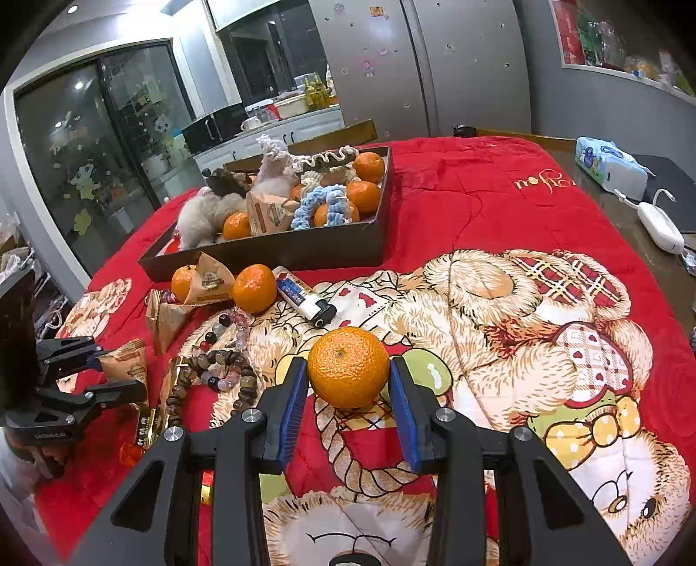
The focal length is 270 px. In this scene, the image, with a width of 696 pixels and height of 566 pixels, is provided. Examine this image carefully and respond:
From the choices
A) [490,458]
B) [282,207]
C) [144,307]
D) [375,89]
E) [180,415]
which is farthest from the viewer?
[375,89]

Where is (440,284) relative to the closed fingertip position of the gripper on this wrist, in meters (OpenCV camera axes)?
(0.063, -0.044, 0.049)

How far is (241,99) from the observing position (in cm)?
170.6

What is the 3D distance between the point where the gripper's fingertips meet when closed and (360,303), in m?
0.061

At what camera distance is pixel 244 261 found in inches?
9.27

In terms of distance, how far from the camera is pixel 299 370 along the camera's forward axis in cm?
11.0

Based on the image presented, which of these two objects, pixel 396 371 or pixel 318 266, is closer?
pixel 396 371

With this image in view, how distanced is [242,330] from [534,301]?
20.7cm

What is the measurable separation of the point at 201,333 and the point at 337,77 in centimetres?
123.8

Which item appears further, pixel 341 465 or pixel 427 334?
pixel 427 334

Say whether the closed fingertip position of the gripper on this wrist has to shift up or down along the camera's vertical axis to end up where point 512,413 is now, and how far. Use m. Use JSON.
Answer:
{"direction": "down", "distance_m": 0.021}

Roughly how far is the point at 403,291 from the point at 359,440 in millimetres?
104

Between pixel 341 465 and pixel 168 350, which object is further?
pixel 168 350

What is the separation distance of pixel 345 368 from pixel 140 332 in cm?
25.7

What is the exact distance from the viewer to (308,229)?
0.197 metres

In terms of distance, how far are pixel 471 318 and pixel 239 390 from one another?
0.147 metres

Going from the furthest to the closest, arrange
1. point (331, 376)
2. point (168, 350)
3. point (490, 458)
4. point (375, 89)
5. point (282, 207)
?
point (375, 89), point (282, 207), point (168, 350), point (331, 376), point (490, 458)

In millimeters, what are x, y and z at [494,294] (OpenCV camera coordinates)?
(97, -1, 158)

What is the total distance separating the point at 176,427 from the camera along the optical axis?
2.61 inches

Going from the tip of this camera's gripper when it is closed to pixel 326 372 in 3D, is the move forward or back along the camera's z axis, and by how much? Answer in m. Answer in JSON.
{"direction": "back", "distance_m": 0.019}

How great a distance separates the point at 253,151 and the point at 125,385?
1940 mm

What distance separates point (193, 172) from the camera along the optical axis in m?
1.905

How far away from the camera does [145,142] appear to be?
1.345 m

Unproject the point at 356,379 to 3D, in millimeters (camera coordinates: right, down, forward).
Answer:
(4, 34, 106)

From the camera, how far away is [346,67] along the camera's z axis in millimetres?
867

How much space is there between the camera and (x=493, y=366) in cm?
12.6

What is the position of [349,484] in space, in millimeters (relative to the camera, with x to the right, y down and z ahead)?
(1, 87, 102)
